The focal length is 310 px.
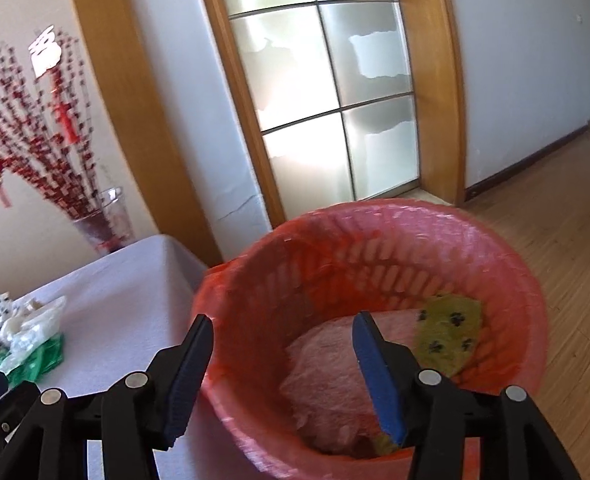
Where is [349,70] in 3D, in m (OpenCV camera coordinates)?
(0.255, -0.768, 1.236)

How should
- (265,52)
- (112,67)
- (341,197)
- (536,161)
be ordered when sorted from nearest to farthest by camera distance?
(112,67) → (265,52) → (341,197) → (536,161)

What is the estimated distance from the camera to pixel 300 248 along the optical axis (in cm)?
33.4

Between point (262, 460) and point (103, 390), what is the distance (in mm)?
161

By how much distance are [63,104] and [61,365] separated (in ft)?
1.093

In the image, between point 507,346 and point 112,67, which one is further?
point 112,67

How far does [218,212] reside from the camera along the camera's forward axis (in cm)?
100.3

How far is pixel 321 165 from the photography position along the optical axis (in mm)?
1416

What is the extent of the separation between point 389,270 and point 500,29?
1.684 m

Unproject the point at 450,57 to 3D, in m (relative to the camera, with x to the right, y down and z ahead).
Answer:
(0.691, -0.800, 1.058)

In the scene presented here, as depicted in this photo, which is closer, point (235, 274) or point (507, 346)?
point (507, 346)

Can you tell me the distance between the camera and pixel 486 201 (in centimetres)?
146.6

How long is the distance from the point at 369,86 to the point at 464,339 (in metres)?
1.335

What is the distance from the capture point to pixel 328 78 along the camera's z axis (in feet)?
3.997

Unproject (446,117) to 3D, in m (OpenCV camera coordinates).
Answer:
(0.731, -0.586, 1.273)

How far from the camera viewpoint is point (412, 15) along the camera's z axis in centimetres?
110.2

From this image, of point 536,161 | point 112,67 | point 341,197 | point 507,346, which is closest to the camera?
point 507,346

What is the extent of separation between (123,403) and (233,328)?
0.621ft

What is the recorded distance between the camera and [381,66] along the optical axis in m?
1.282

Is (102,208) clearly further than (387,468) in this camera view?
Yes

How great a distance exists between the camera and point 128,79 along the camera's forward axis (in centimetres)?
68.1

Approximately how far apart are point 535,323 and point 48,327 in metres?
0.440

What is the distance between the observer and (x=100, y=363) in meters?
0.235
